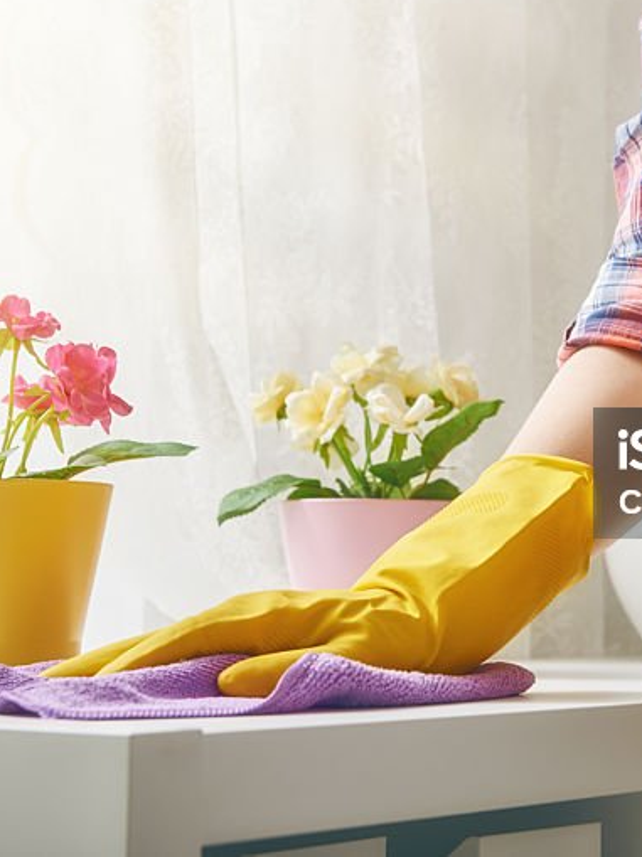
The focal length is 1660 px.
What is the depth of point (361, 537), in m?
1.117
